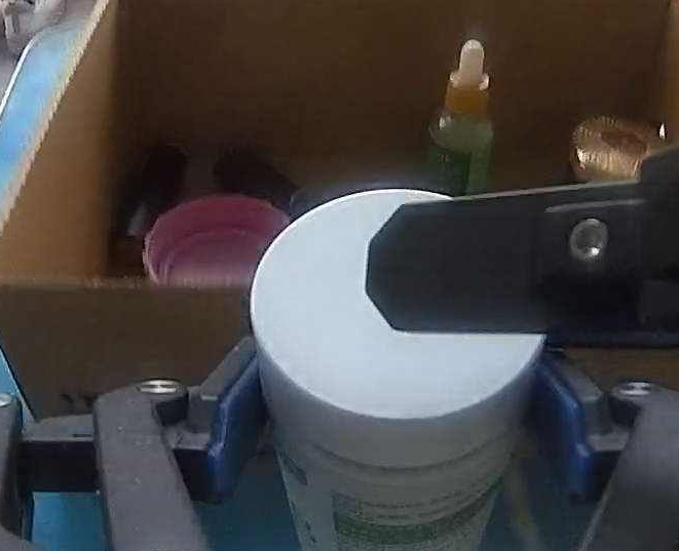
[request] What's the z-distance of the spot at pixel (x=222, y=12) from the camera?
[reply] approx. 373 mm
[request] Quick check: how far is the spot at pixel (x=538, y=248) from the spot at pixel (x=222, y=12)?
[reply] approx. 329 mm
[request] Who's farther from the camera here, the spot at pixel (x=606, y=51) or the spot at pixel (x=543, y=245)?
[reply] the spot at pixel (x=606, y=51)
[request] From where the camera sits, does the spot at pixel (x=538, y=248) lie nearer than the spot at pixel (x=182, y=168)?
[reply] yep
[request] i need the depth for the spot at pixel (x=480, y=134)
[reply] approx. 364 mm
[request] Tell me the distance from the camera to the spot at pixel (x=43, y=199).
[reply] approx. 265 mm
